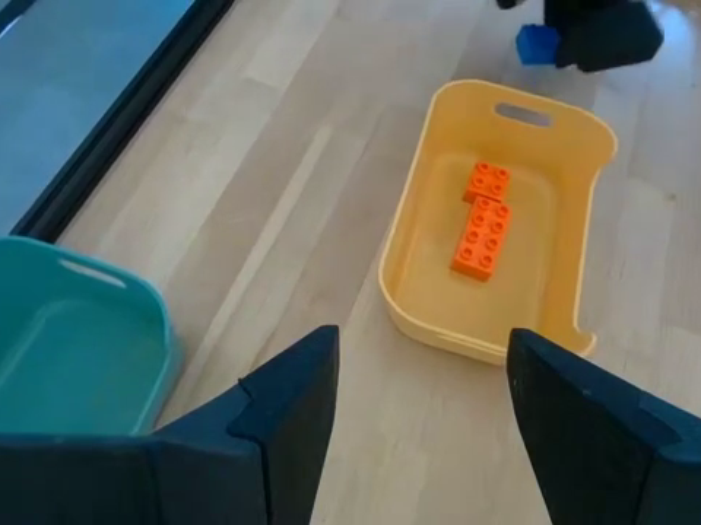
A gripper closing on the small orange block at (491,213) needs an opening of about 3.2 cm.
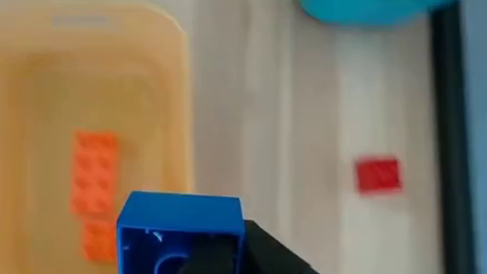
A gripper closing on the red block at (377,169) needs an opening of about 3.7 cm.
